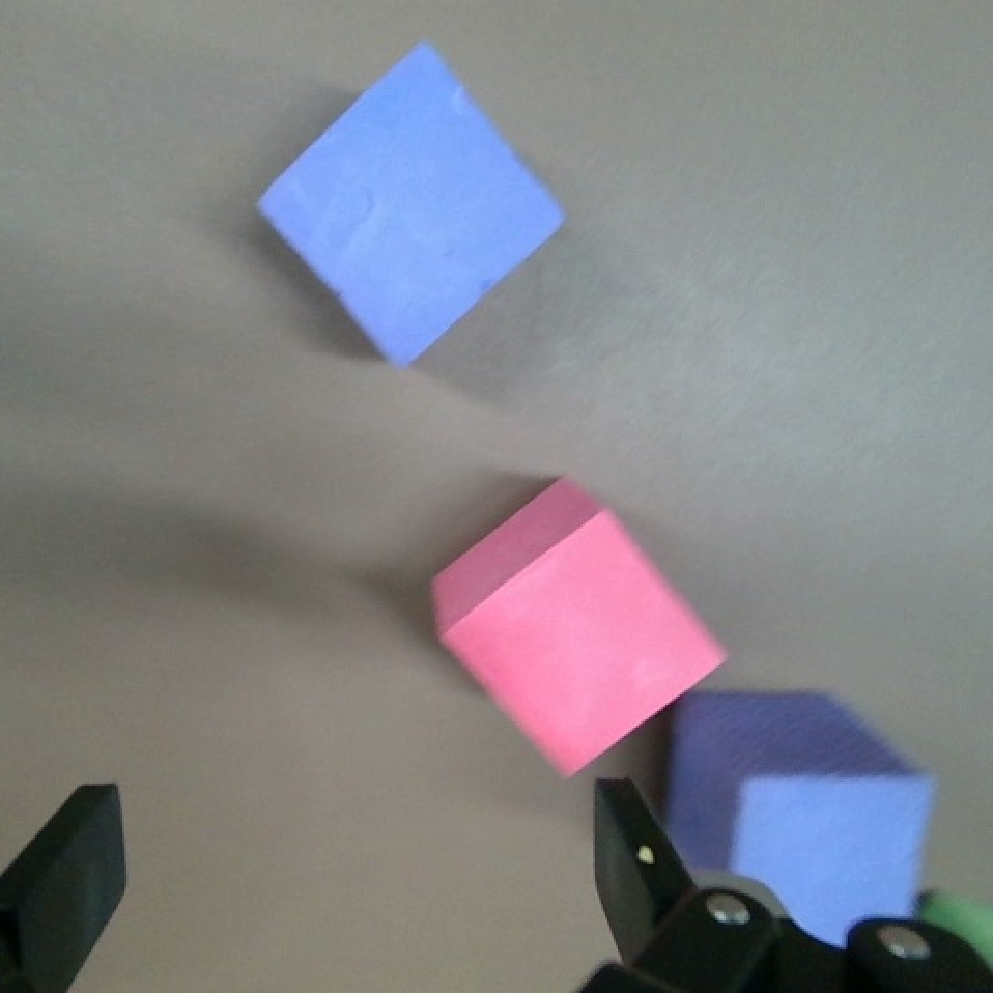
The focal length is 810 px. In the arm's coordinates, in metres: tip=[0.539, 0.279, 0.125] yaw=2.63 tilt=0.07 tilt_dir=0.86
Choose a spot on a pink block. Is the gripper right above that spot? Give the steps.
Pink block: at (562, 618)
Where the gripper would land: (384, 598)
Error right in the picture ≈ 0.055 m
Error up in the picture ≈ 0.011 m, after correcting for the viewing angle (in raw pixels, the point is below the landing spot)
Picture right, in the arm's axes = (cos(yaw), sin(yaw)) = (cos(2.63), sin(2.63)) = (-0.872, 0.490)
Picture up, in the arm's axes = (-sin(yaw), cos(yaw)) = (-0.490, -0.872)
Move = error right * picture right + error up * picture up = 0.055 * (-0.872, 0.490) + 0.011 * (-0.490, -0.872) = (-0.053, 0.017) m
Target = tip + move = (0.539, 0.279) + (-0.053, 0.017) = (0.486, 0.296) m
Length of the move = sqrt((-0.053)^2 + 0.017^2) = 0.056 m
Lined up (within 0.02 m)? 0.056 >= 0.02, so no
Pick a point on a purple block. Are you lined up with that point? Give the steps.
Purple block: at (792, 797)
Where the gripper would land: (384, 598)
Error right in the picture ≈ 0.128 m
Error up in the picture ≈ -0.050 m
Picture right, in the arm's axes = (cos(yaw), sin(yaw)) = (cos(2.63), sin(2.63)) = (-0.872, 0.490)
Picture up, in the arm's axes = (-sin(yaw), cos(yaw)) = (-0.490, -0.872)
Move = error right * picture right + error up * picture up = 0.128 * (-0.872, 0.490) + (-0.050) * (-0.490, -0.872) = (-0.087, 0.106) m
Target = tip + move = (0.539, 0.279) + (-0.087, 0.106) = (0.452, 0.385) m
Length of the move = sqrt((-0.087)^2 + 0.106^2) = 0.137 m
Lined up (within 0.02 m)? 0.137 >= 0.02, so no
